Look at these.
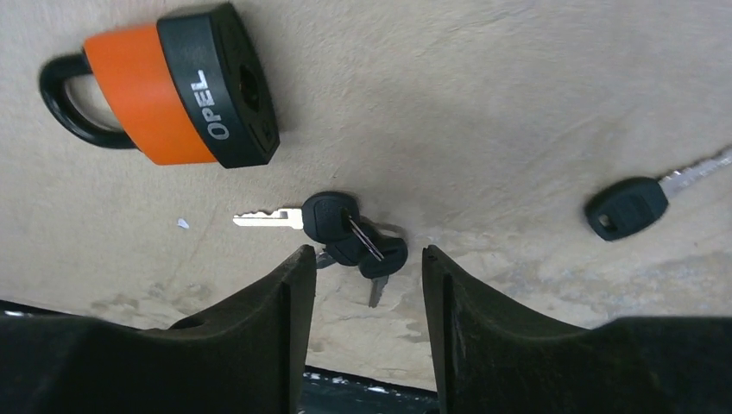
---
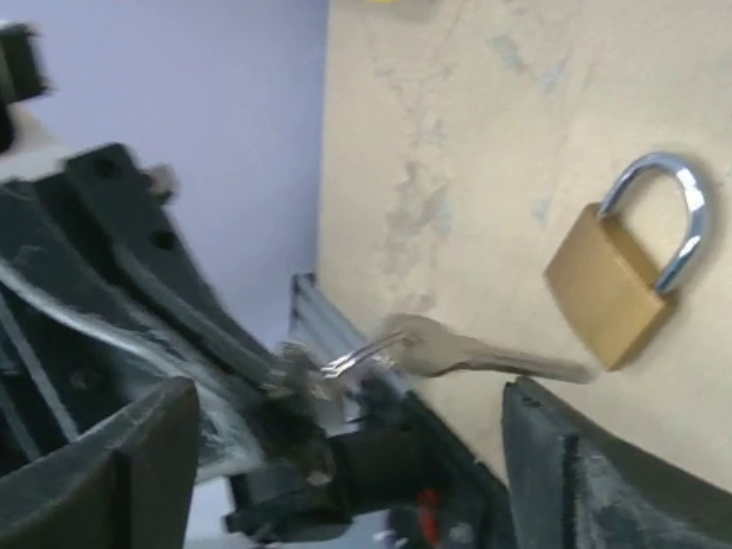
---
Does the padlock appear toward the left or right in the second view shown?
right
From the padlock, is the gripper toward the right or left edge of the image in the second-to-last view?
right
